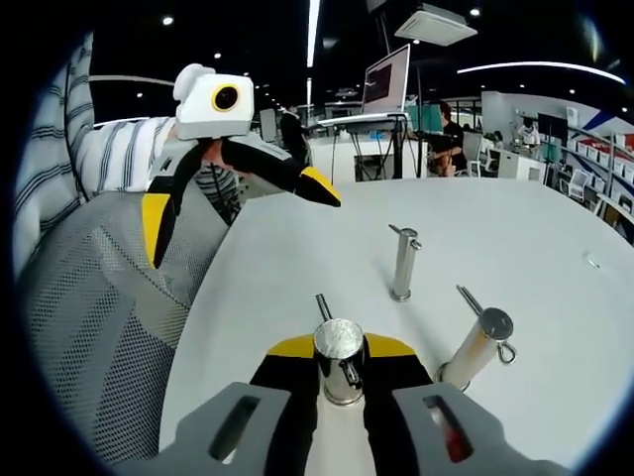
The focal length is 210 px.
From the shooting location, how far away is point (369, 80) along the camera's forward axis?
0.648 metres

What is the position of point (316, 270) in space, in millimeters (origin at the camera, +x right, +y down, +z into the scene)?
(-15, 28, 218)

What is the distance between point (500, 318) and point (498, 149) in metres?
3.736

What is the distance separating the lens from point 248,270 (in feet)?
0.747

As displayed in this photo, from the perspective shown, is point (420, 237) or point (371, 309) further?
point (420, 237)

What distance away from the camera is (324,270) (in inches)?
8.53

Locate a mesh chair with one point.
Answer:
(109, 328)

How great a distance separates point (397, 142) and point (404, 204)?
0.474 meters

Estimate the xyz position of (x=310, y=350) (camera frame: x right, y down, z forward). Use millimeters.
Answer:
(-9, 50, 89)

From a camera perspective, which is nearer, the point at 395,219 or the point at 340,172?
the point at 395,219

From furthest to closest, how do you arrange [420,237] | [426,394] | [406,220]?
[406,220] > [420,237] > [426,394]

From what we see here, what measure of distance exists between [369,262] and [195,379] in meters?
0.200

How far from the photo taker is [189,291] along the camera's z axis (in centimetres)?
22.4

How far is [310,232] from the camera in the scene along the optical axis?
0.294m

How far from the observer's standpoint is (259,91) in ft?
12.323

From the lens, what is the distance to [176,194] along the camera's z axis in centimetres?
10.9

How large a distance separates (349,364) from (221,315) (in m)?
0.145

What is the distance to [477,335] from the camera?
6.8cm
